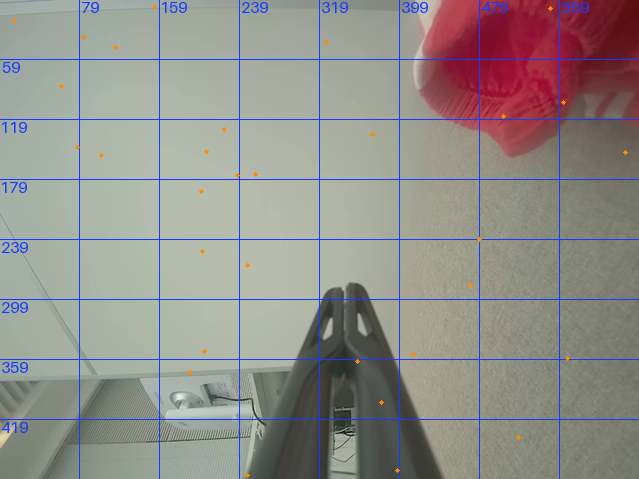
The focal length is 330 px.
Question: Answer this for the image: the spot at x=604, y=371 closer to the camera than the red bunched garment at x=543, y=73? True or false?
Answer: false

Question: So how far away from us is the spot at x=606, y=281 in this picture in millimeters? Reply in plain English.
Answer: I'd say 132 mm.

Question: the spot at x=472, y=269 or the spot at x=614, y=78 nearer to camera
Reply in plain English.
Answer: The spot at x=614, y=78 is in front.

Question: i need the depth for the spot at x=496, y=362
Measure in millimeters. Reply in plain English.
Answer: It's roughly 220 mm from the lens.

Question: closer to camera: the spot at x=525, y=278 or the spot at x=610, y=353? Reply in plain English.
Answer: the spot at x=610, y=353

